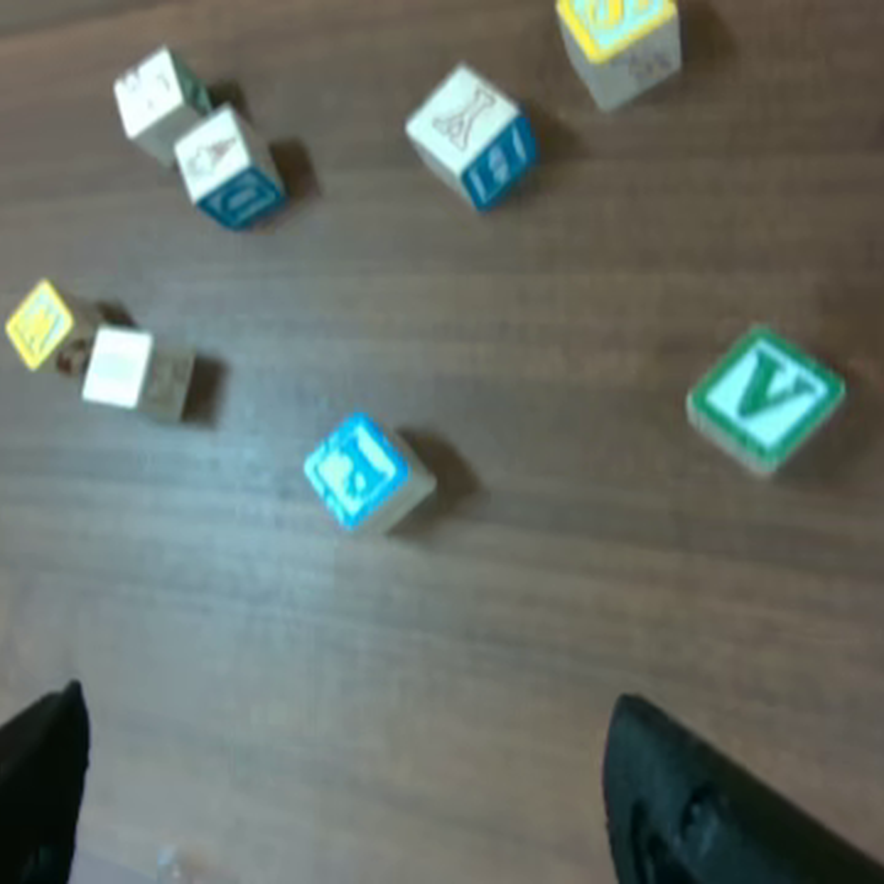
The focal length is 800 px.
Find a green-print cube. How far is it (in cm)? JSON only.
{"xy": [764, 396], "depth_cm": 21.7}
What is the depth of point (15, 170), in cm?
40.4
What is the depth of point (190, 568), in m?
0.323
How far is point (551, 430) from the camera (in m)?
0.273
